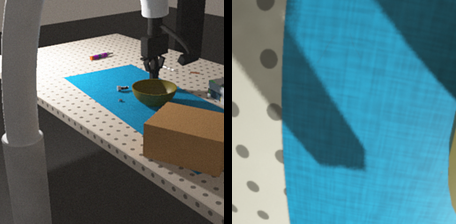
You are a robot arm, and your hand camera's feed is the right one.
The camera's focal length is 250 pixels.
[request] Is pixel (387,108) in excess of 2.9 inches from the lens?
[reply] yes
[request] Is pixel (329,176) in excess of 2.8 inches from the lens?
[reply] yes
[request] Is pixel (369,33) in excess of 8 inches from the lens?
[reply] no
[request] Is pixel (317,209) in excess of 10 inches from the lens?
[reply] no
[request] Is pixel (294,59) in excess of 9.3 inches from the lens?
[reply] no
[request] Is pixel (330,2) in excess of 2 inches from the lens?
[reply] yes
